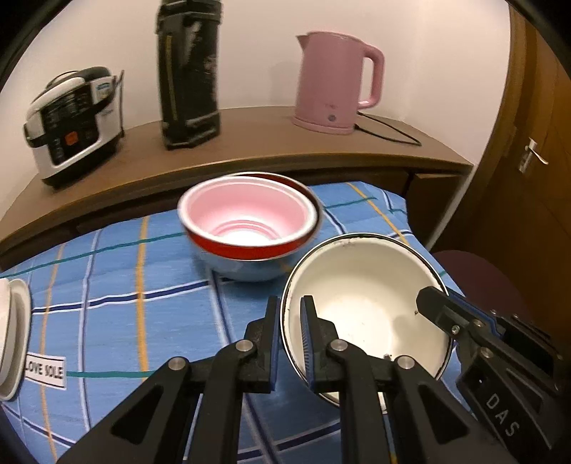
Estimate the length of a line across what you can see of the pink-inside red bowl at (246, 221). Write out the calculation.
Actual size ~ 11.2 cm
Edge pixels: (179, 217), (317, 217)
Size in pixels = 317 - 179 = 138 px
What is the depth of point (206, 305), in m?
0.185
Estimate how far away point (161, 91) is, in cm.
23.1
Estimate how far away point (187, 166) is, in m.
0.266
